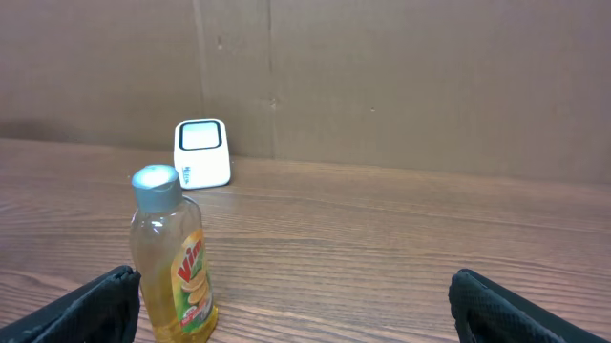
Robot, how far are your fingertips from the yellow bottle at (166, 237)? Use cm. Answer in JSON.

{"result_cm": 16.2}

